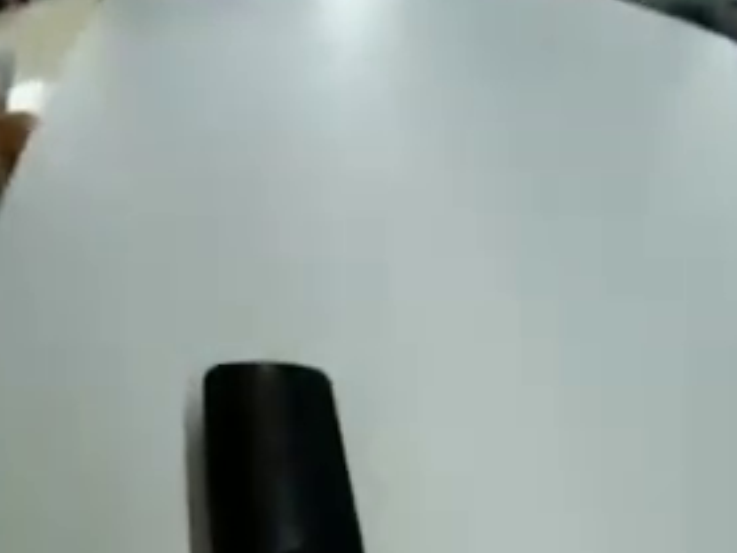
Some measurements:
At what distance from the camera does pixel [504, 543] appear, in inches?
I'd estimate 5 inches.
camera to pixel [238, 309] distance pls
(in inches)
About 7 inches from the camera.
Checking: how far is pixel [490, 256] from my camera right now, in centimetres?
Its depth is about 22 centimetres.
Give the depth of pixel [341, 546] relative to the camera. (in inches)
Around 4 inches.
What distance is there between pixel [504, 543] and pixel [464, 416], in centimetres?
roughly 4 centimetres
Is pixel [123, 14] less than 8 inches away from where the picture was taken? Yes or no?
no
